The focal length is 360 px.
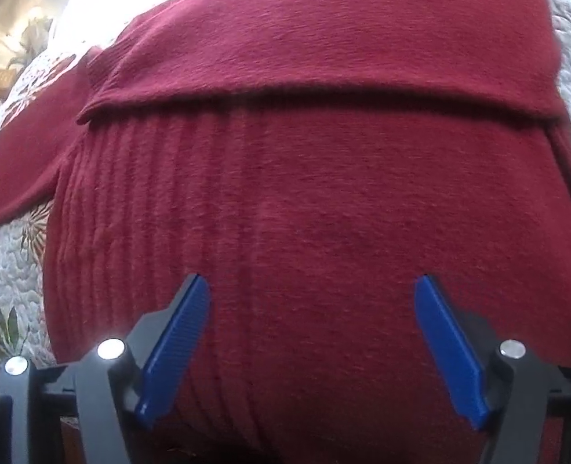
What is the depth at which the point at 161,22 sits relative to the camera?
0.246m

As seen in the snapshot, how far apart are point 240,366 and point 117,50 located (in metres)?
0.285

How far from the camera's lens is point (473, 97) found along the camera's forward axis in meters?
0.171

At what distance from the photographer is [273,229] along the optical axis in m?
0.190

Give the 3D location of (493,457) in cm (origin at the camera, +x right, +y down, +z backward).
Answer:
(3.5, 4.2, -4.5)

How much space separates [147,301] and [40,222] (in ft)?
0.728

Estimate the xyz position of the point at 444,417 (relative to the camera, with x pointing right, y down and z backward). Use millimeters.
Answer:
(82, 102, -157)

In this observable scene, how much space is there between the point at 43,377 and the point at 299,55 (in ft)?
0.672

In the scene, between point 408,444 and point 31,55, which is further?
point 31,55

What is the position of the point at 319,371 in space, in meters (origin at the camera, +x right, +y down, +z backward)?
(0.016, 0.072, -0.172)

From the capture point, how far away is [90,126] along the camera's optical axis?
282mm

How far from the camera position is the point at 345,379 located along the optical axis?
16.9 centimetres

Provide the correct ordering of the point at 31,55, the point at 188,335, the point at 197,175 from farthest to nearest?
1. the point at 31,55
2. the point at 197,175
3. the point at 188,335

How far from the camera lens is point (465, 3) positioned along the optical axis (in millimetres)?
177

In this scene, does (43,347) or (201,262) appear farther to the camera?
(43,347)

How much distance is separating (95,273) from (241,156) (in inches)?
5.77

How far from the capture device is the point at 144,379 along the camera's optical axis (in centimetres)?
7.4

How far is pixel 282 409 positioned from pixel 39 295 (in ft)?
1.056

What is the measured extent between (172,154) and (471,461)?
0.884ft

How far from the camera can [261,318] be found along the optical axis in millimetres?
184

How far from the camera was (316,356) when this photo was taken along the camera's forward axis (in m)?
0.174

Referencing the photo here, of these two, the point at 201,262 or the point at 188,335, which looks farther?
the point at 201,262

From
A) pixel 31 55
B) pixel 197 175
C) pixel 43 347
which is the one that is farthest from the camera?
pixel 31 55
